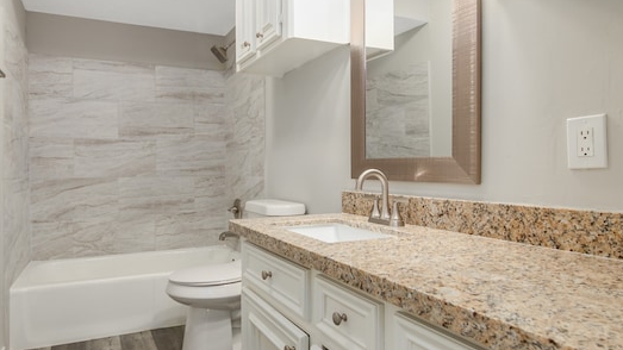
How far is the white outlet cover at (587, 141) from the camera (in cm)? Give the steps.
Endpoints: (586, 115), (586, 169)
Physical size ≈ 12.6 cm
Apparent size = 169 - 115 = 54 px
Focal length ≈ 400 px
Distance from the camera = focal length × physical size / apparent size = 400 × 12.6 / 54 = 93.3 cm
